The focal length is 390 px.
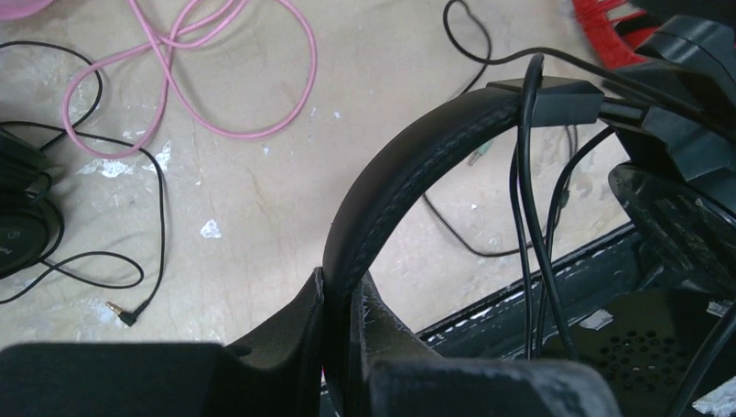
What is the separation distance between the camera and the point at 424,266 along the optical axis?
39.8 cm

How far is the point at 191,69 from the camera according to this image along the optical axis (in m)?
0.326

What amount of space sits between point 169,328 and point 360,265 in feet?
1.002

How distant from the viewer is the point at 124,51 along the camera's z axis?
304mm

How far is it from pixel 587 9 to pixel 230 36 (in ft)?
1.106

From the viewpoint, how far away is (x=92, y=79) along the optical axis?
0.309m

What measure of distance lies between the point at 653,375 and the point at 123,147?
0.375 metres

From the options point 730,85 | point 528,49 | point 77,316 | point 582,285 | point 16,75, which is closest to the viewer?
point 730,85

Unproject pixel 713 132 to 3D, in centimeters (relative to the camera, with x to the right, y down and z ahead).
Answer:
(10.6, -2.3, 11.9)

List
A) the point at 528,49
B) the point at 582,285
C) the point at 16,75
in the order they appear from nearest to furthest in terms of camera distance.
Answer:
1. the point at 16,75
2. the point at 528,49
3. the point at 582,285

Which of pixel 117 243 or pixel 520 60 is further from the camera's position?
pixel 520 60

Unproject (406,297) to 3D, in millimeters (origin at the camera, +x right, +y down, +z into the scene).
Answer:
(39, 90, 398)

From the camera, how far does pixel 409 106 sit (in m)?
0.376

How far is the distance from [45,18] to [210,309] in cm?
26.2

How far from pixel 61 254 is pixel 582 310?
20.37 inches

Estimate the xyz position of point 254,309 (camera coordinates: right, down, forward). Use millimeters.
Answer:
(-105, 93, 362)

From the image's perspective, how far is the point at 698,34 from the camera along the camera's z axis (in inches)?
3.93

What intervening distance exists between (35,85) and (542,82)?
1.195 ft

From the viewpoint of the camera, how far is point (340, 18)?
1.150 feet

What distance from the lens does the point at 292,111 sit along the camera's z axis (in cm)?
34.7

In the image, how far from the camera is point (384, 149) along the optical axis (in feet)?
0.392

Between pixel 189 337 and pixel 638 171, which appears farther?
pixel 189 337

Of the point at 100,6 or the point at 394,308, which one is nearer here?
the point at 100,6
